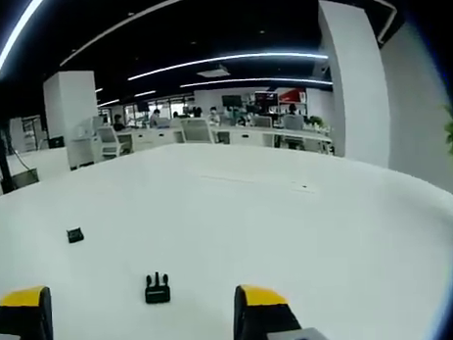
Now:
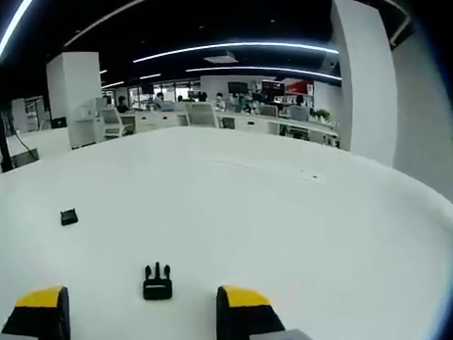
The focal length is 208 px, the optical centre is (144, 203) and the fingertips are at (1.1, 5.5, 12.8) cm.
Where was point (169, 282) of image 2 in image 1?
[167, 289]
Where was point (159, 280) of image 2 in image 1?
[159, 287]
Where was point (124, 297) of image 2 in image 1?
[127, 304]
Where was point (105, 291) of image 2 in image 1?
[110, 300]
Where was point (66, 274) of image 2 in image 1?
[70, 288]
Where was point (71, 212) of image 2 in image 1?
[77, 230]
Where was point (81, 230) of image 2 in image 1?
[86, 247]
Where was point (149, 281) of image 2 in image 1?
[150, 289]
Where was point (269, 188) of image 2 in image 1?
[264, 201]
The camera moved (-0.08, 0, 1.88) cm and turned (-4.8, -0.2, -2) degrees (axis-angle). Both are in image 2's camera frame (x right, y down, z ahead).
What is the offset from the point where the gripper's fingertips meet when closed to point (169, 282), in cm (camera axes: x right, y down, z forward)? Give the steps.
Match in image 1: (167, 289)
Lens distortion: too large to triangulate
Estimated depth ≈ 13.5 cm
Right of the camera ≈ 1.7 cm
Down from the camera ≈ 5.5 cm
Offset = (right, down, depth) - fingertips = (1.7, 5.5, 13.5) - (1.1, 5.5, 12.8) = (0.6, 0.0, 0.7) cm
Between the fingers? maybe
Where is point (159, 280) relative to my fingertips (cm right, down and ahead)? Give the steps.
Match in image 1: (159, 287)
Lens distortion: too large to triangulate
Estimated depth ≈ 13.8 cm
Right of the camera ≈ 1.1 cm
Down from the camera ≈ 5.4 cm
Offset = (right, down, depth) - fingertips = (1.1, 5.4, 13.8) - (1.1, 5.5, 12.8) = (0.0, -0.1, 1.0) cm
Between the fingers? maybe
